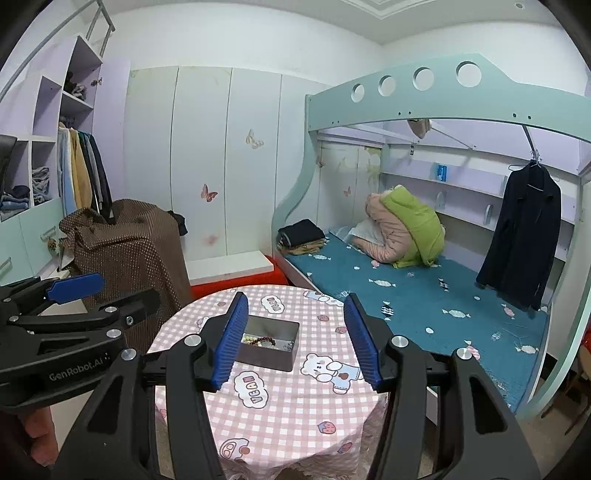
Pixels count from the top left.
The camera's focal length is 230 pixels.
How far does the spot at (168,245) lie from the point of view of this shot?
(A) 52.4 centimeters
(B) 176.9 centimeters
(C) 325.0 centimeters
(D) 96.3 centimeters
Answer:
D
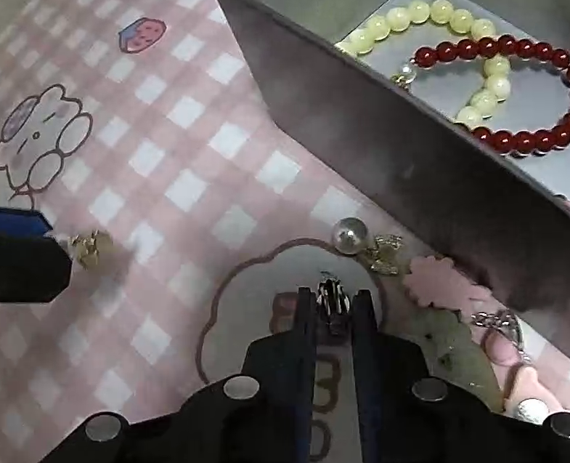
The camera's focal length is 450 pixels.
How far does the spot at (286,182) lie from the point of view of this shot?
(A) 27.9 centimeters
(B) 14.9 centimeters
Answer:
B
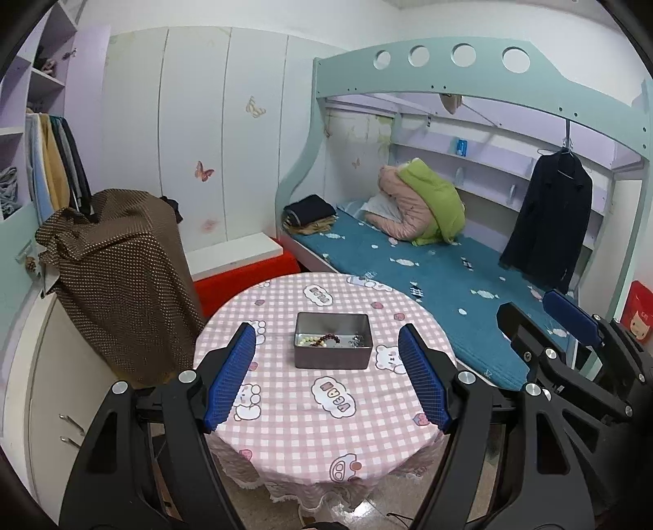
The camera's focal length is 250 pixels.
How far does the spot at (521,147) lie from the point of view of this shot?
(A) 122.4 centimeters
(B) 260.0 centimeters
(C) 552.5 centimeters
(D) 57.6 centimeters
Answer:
A
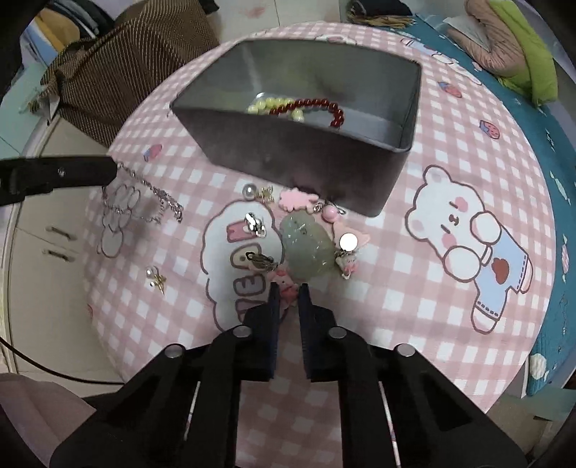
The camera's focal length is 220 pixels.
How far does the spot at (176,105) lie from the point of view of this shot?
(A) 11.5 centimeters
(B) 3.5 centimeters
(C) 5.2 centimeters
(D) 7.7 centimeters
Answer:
A
